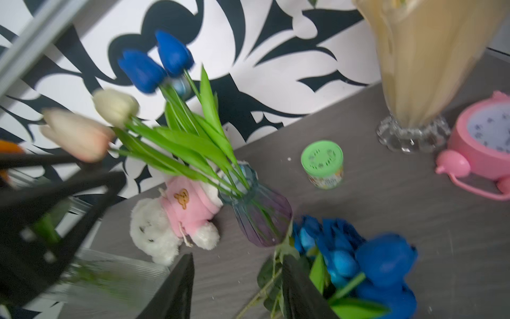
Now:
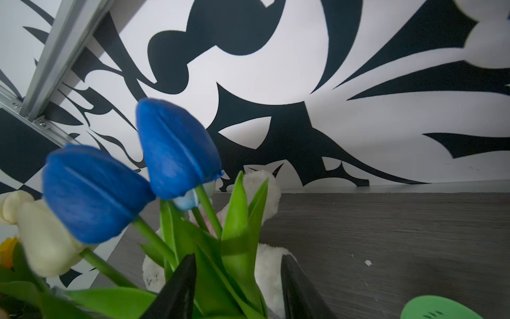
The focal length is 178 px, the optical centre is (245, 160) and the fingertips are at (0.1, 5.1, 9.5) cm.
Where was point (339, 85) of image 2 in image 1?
[246, 58]
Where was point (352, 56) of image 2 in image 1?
[247, 38]
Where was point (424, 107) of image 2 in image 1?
[291, 64]
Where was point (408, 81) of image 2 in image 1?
[279, 50]
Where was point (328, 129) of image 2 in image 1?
[249, 90]
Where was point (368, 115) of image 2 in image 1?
[267, 74]
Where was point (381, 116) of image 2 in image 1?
[274, 74]
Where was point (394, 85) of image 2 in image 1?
[273, 53]
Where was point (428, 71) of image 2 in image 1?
[284, 42]
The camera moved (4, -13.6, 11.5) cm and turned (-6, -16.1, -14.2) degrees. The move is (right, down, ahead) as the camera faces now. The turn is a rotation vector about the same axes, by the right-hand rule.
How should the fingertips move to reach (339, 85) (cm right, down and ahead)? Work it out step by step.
Match in image 1: (246, 58)
Lens distortion: small, but non-square pixels can throw off triangulation
Depth by eye ≈ 22.7 cm
Right of the camera ≈ 11.9 cm
Down from the camera ≈ -8.9 cm
Offset = (right, down, depth) - fingertips = (11.9, -8.9, 22.7) - (0.1, 5.1, 9.5) = (11.8, -14.0, 13.2) cm
Between the fingers? no
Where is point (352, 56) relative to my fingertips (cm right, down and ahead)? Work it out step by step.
Match in image 1: (247, 38)
Lens distortion: small, but non-square pixels can throw off triangulation
Depth by eye ≈ 20.1 cm
Right of the camera ≈ 12.1 cm
Down from the camera ≈ -11.0 cm
Offset = (right, down, depth) - fingertips = (12.1, -11.0, 20.1) - (0.1, 5.1, 9.5) = (12.0, -16.1, 10.6) cm
Between the fingers? no
